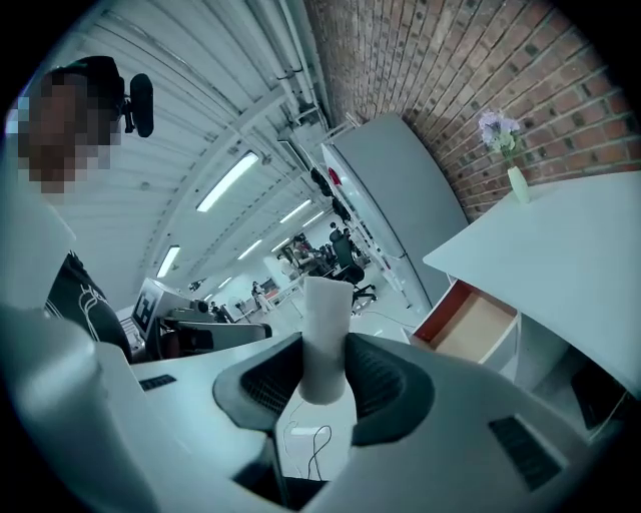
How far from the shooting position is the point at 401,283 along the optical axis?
1.35 m

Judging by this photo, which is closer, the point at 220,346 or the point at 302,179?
the point at 220,346

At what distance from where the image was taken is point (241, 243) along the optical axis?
12.943 feet

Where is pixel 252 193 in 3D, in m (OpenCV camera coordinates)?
(-1.633, -1.459, 3.164)

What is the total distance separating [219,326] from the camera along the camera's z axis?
0.14m

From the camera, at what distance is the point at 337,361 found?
0.310ft

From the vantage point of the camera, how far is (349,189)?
103.5 cm

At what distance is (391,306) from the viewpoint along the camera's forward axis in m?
1.71

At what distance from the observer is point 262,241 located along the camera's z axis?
154.53 inches

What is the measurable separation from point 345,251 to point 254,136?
2.25 m

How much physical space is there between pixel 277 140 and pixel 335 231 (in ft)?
5.72

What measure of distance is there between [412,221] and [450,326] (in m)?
0.62

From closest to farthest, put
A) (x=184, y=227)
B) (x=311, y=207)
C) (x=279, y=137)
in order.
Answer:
(x=279, y=137), (x=184, y=227), (x=311, y=207)

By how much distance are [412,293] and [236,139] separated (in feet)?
8.62

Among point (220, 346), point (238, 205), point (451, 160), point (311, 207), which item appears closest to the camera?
point (220, 346)

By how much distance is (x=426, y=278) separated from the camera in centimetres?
87.9

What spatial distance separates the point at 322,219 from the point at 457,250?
3.66 metres

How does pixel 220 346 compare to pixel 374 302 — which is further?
pixel 374 302

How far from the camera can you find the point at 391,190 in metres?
0.83

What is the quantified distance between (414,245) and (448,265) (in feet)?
1.70

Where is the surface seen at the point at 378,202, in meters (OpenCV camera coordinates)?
(0.329, -0.326, 0.853)

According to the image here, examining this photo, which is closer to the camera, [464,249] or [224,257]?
[464,249]

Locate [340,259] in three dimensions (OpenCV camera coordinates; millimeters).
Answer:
(260, 34, 2354)
